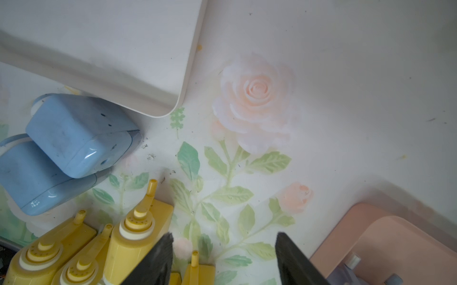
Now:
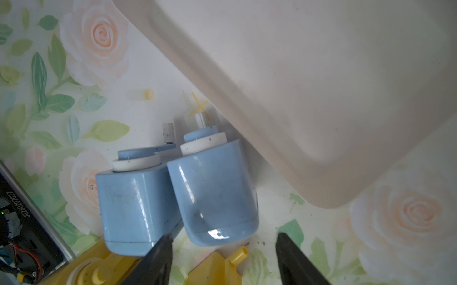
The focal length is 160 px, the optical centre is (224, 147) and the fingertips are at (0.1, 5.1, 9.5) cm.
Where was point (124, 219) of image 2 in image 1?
[20, 185]
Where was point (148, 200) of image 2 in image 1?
[27, 163]
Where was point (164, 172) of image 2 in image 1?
[30, 141]
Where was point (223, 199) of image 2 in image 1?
[65, 134]
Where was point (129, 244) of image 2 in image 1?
[33, 201]
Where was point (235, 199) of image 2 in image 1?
[73, 130]
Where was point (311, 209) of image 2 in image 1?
[190, 127]
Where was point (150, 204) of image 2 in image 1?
[30, 166]
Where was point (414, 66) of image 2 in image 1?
out of view
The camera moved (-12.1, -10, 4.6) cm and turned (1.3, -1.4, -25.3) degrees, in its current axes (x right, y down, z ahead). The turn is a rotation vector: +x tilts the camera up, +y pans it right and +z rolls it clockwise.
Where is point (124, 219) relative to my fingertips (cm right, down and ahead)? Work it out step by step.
Same point in image 1: (20, 185)
Lens distortion: small
Without the rotation = (20, 185) rotated by (-1.3, 1.4, 25.3) degrees = (32, 100)
Disparity in y = 100 - 219 = -119 px
Pixels from centre = 100 - 147 = -47 px
Depth = (focal length * move down - pixels from centre * move ahead) / disparity = (160 * (-10) - (-47) * 4.6) / (-119) = (-1600 - (-216.2)) / (-119) = -1383.8 / (-119) = 11.6 cm
Right of the camera: about -7.3 cm
Down from the camera: about 4.8 cm
From the fingertips = (right, down, depth) - fingertips = (-7.3, 4.8, 11.6) - (0.1, 5.1, 9.5) = (-7.4, -0.3, 2.1) cm
If I closed now, would that point be between the fingertips? no
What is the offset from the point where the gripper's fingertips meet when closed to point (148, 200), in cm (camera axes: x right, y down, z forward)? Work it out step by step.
Same point in image 1: (27, 163)
Lens distortion: small
Without the rotation = (27, 163) rotated by (-1.3, 1.4, 25.3) degrees = (48, 84)
Disparity in y = 84 - 200 = -116 px
Pixels from centre = 84 - 147 = -63 px
Depth = (focal length * move down - pixels from centre * move ahead) / disparity = (160 * (-10) - (-63) * 4.6) / (-116) = (-1600 - (-289.8)) / (-116) = -1310.2 / (-116) = 11.3 cm
Right of the camera: about -5.3 cm
Down from the camera: about 3.5 cm
From the fingertips = (right, down, depth) - fingertips = (-5.3, 3.5, 11.3) - (0.1, 5.1, 9.5) = (-5.4, -1.6, 1.8) cm
If I closed now, would that point be between the fingertips? no
